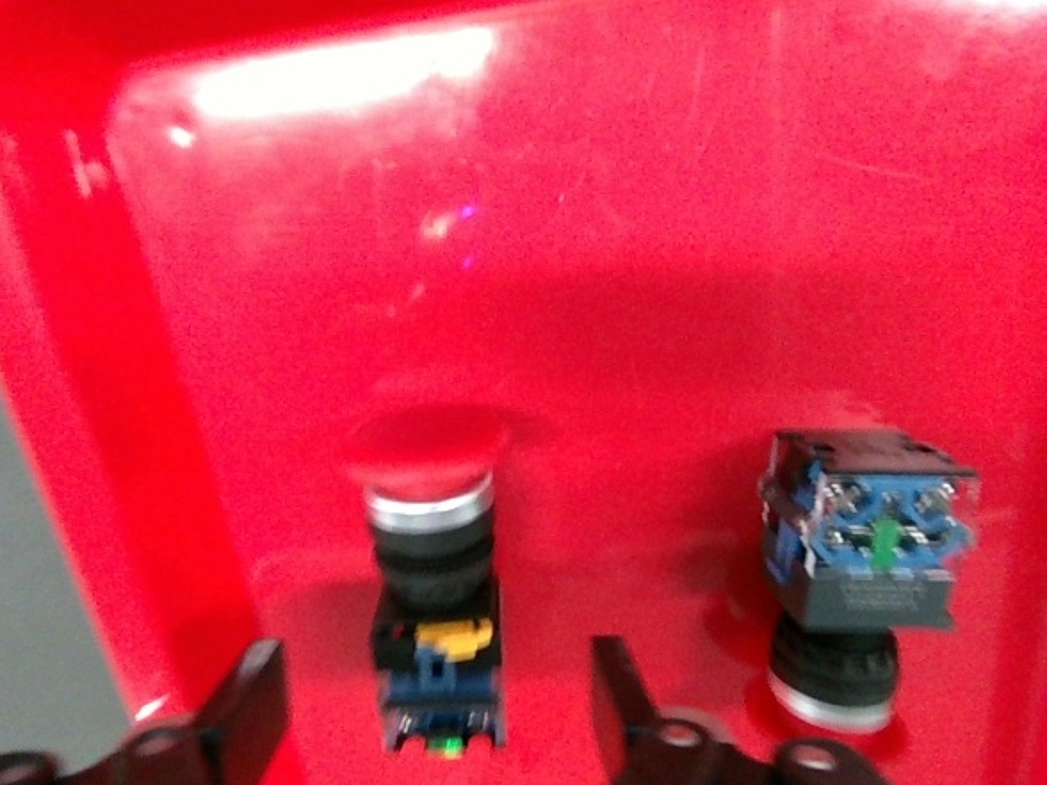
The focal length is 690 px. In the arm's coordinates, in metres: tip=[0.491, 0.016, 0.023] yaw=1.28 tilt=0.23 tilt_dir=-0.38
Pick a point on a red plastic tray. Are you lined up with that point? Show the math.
Red plastic tray: pixel (665, 232)
Spot straight below the gripper: (439, 695)
Gap right in the image ≈ 0.052 m
Gap up in the image ≈ 0.104 m
Image right, in the arm's axes = (cos(yaw), sin(yaw)) = (cos(1.28), sin(1.28)) = (0.287, 0.958)
Image up, in the arm's axes = (-sin(yaw), cos(yaw)) = (-0.958, 0.287)
Move = gap right * image right + gap up * image up = 0.052 * (0.287, 0.958) + 0.104 * (-0.958, 0.287) = (-0.085, 0.080) m
Target = tip + move = (0.491, 0.016) + (-0.085, 0.080) = (0.406, 0.096) m
Length of the move = sqrt((-0.085)^2 + 0.080^2) = 0.117 m
Lined up (within 0.02 m)? 0.117 >= 0.02, so no
